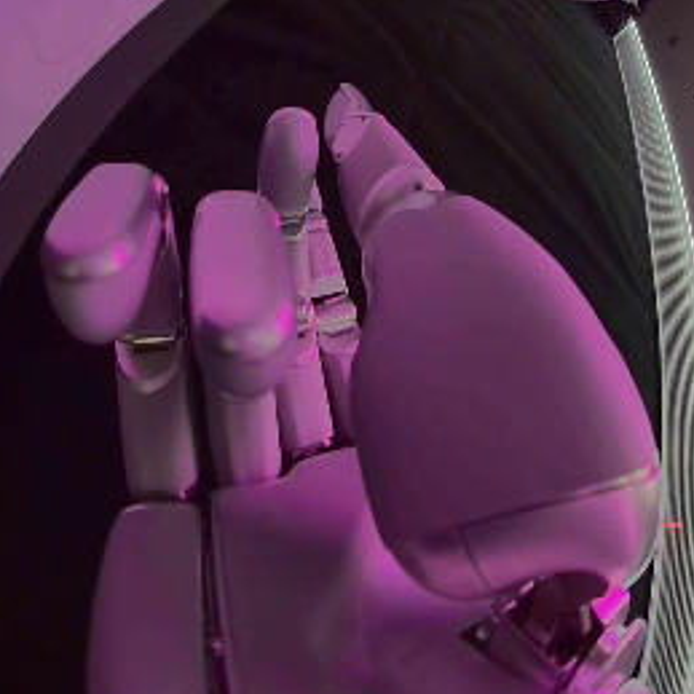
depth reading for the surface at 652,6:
61 inches
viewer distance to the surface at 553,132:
42 inches
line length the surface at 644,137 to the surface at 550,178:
47 inches
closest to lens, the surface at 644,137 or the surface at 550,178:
the surface at 550,178
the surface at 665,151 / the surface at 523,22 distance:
38 inches
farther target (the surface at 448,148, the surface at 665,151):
the surface at 665,151
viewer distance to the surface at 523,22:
47 inches
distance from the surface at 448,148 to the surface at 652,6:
108 inches
